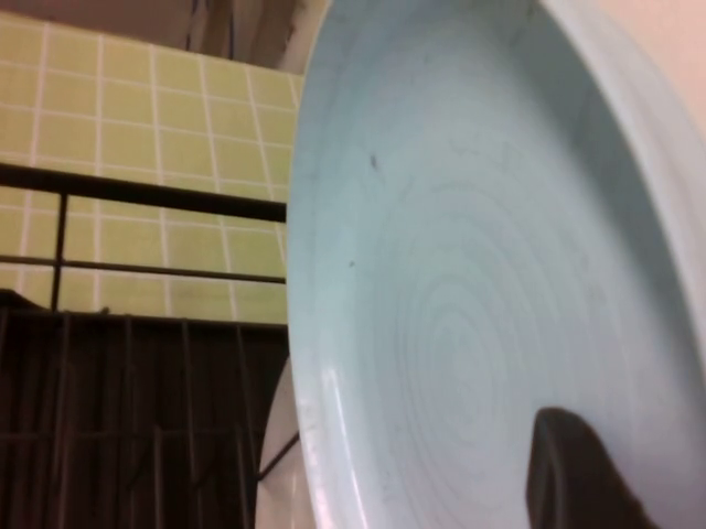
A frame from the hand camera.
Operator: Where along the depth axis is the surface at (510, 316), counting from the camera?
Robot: The camera is 178 millimetres from the surface at (510, 316).
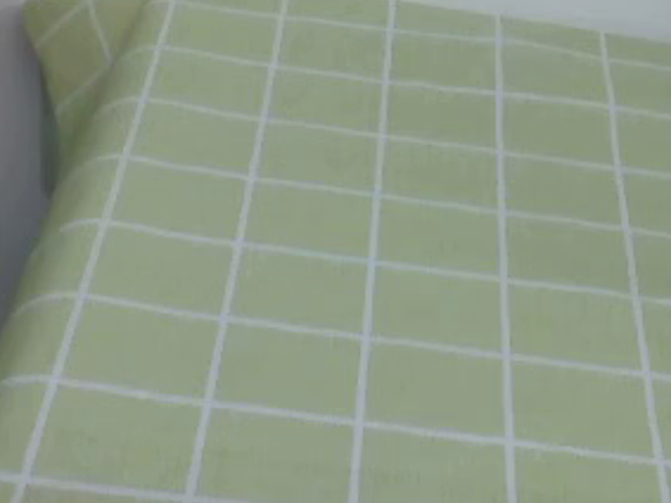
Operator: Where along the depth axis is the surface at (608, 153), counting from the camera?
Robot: The camera is 620 millimetres from the surface at (608, 153).
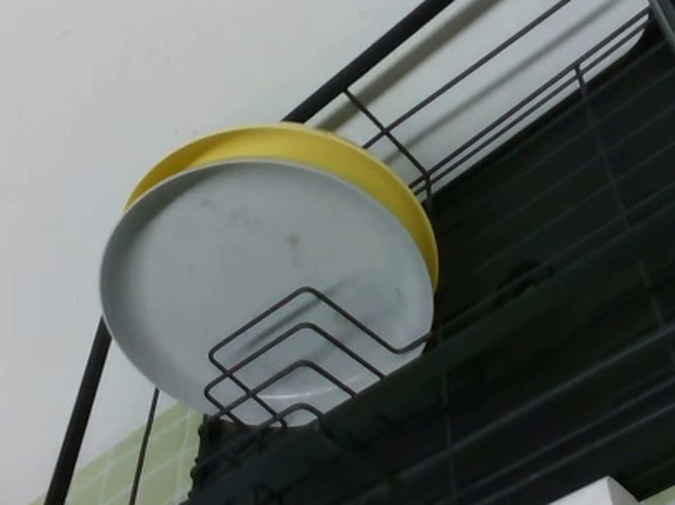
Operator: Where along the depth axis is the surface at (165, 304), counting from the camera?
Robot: The camera is 612 millimetres from the surface at (165, 304).
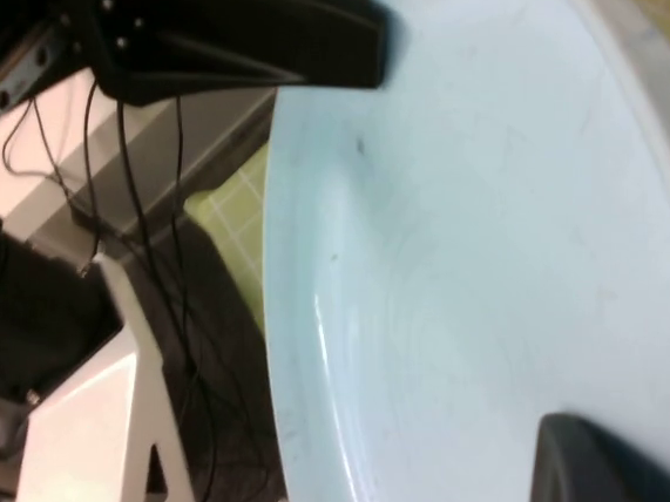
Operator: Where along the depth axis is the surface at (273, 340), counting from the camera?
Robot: The camera is 261 millimetres from the surface at (273, 340).
